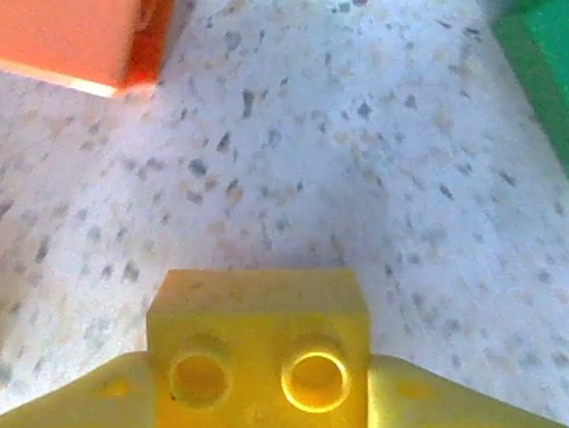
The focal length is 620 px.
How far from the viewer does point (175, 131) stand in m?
0.115

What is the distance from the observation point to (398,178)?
119 mm

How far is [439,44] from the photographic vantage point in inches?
4.45

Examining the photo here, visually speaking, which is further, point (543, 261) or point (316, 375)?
point (543, 261)

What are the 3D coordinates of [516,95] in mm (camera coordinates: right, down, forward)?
(43, -22, 116)

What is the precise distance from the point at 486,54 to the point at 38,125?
0.085 m

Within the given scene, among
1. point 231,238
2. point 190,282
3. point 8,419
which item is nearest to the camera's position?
point 8,419

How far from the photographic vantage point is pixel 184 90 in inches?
4.44

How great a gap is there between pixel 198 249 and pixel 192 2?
0.047m

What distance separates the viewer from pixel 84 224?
118 millimetres

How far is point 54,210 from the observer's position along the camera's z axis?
11.7 cm

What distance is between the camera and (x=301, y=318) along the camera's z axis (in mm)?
85

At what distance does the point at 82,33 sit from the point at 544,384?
11.2 cm

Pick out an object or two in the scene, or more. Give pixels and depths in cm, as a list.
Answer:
- yellow four-stud brick (256,386): 8.6 cm

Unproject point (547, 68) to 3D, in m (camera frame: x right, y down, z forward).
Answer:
(0.043, -0.024, 0.100)

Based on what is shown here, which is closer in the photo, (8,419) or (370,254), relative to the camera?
(8,419)

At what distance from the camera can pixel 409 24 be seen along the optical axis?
0.367ft

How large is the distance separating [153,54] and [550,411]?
0.107m
